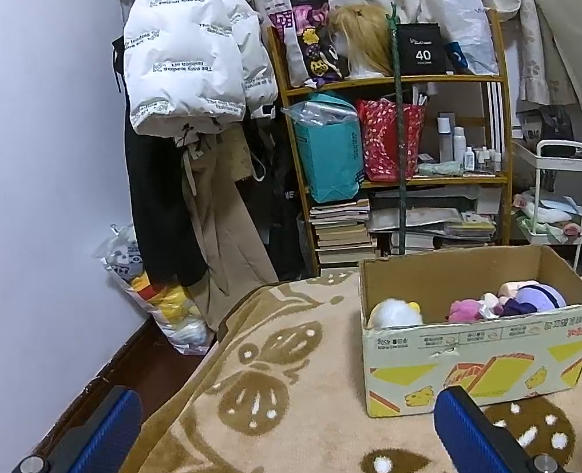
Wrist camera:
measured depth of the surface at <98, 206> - 1043 millimeters
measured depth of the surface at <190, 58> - 710 millimeters
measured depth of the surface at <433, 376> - 279 millimeters
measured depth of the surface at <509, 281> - 376 millimeters
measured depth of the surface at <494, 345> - 259 millimeters
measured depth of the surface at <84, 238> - 987 millimeters
